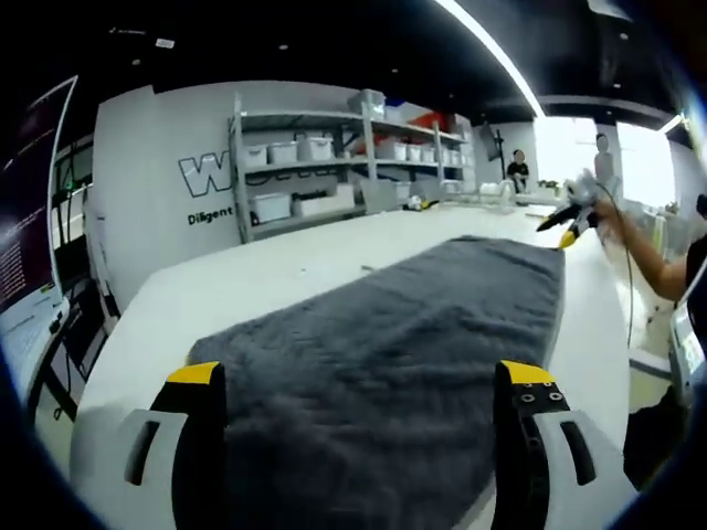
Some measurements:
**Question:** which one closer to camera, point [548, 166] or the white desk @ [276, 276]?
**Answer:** It's the white desk @ [276, 276].

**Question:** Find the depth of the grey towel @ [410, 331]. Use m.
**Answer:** Estimated at 0.25 m.

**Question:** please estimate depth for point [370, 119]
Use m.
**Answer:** 2.52 m, roughly.

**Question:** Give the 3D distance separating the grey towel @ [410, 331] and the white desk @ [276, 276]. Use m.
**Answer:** approx 0.34 m

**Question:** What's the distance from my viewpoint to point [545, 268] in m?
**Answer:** Its depth is about 0.35 m.

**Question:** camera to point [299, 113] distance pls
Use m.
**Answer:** Its depth is about 1.99 m.

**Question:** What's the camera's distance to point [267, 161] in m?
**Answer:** Close to 2.17 m.

